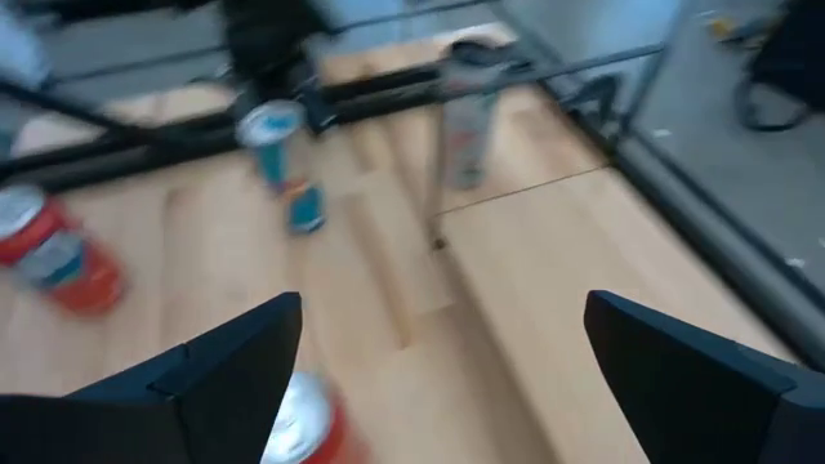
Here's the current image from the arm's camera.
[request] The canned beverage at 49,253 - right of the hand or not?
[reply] no
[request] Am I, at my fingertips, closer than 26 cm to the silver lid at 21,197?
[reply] no
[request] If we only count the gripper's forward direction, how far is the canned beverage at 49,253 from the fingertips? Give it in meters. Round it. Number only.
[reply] 0.21
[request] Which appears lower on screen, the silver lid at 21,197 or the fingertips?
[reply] the fingertips
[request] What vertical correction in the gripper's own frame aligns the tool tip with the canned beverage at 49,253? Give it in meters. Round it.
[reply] 0.08 down
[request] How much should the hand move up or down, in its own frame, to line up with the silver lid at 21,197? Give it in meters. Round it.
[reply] 0.03 down
